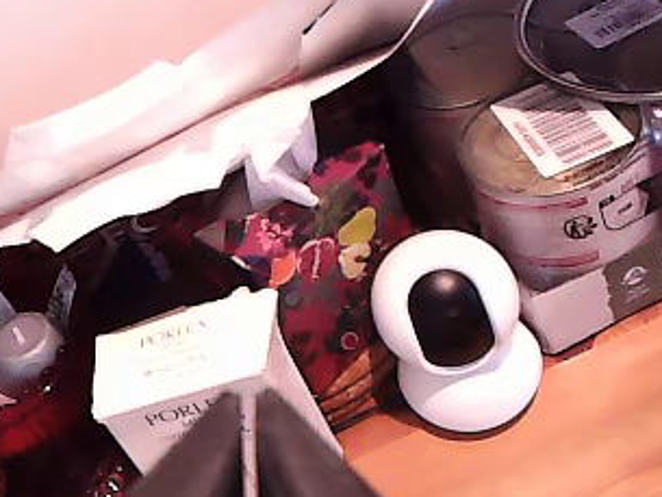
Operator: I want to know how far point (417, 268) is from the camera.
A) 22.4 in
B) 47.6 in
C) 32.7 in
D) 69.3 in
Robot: A
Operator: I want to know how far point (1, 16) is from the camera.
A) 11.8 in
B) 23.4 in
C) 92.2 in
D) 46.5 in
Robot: B
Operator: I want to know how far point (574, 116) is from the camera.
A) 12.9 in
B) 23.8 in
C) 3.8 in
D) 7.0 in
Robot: B
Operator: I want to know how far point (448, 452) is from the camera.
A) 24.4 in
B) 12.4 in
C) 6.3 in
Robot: A
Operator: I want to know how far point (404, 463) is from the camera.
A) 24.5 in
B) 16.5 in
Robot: A
